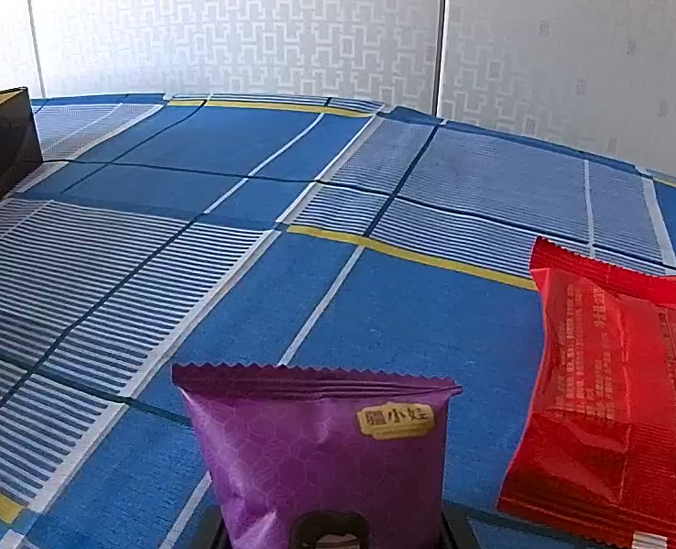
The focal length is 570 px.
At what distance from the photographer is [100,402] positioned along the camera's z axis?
0.154 metres

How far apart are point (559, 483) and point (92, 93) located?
51.7 cm

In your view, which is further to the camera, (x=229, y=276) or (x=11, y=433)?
(x=229, y=276)

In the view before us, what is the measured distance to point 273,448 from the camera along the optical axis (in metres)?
0.095

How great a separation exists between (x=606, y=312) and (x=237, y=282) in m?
0.131

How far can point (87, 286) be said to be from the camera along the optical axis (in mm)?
206

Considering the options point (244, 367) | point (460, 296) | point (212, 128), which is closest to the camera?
point (244, 367)

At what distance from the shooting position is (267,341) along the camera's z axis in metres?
0.177

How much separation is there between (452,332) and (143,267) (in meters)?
0.122

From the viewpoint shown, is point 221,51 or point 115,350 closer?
point 115,350

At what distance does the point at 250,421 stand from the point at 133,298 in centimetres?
12.0

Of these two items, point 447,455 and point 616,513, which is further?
point 447,455

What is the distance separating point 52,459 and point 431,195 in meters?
0.203

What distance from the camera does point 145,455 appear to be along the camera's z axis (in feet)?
0.452

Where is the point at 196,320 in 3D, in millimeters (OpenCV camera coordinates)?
(-48, 15, 187)

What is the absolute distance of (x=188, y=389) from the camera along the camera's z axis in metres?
0.100

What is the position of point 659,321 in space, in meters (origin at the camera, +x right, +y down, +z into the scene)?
(0.110, 0.012, 0.170)

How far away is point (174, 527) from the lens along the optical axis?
0.120 metres

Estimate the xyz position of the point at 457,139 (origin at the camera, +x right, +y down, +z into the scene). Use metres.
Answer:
(0.072, -0.083, 0.332)

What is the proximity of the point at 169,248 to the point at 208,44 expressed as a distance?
0.898 ft

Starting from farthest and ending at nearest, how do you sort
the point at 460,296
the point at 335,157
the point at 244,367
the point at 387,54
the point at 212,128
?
the point at 387,54, the point at 212,128, the point at 335,157, the point at 460,296, the point at 244,367

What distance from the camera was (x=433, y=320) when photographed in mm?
188

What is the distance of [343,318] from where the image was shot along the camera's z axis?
0.618 feet
